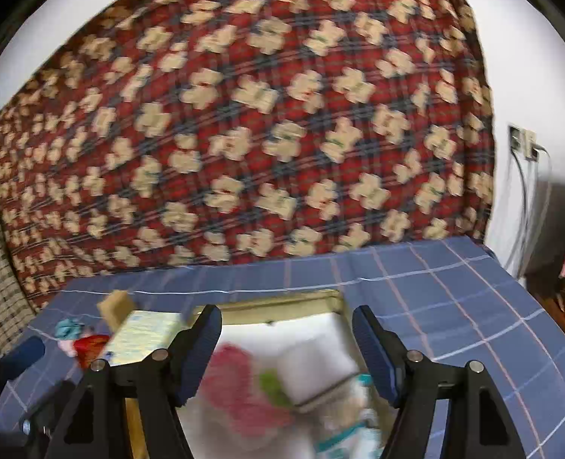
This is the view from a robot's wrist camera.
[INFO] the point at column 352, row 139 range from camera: 15 inches.
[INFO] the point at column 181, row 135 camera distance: 14 inches.
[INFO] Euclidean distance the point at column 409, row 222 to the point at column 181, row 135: 19 inches.
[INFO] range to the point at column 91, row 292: 17 inches.
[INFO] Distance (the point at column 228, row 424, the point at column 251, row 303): 6 inches.
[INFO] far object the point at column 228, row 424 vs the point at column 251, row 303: The point at column 251, row 303.
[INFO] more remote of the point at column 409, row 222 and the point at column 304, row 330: The point at column 409, row 222.
